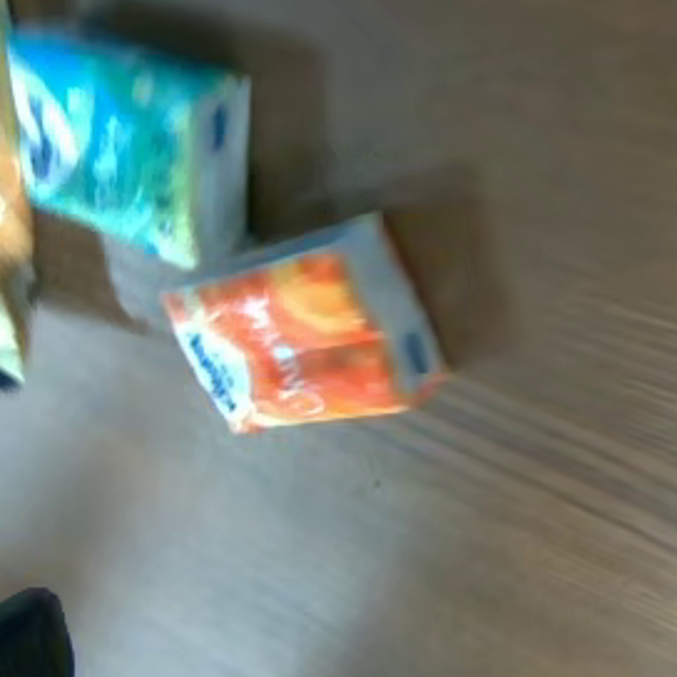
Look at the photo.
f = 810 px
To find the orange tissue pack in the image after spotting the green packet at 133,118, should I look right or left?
Right.
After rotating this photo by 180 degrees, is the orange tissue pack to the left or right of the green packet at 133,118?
Left.
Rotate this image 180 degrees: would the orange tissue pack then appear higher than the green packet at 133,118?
Yes.
